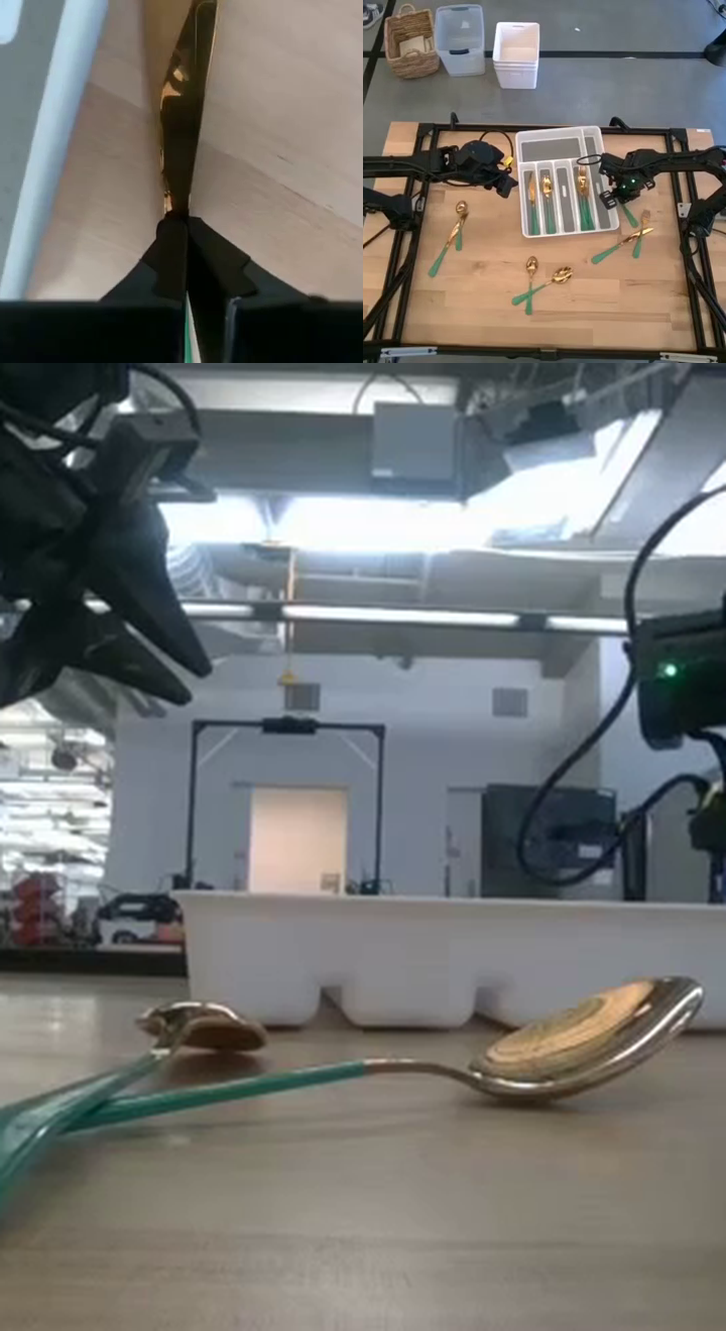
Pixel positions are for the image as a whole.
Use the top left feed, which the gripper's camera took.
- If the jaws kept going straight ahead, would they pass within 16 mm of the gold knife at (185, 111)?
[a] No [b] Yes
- a
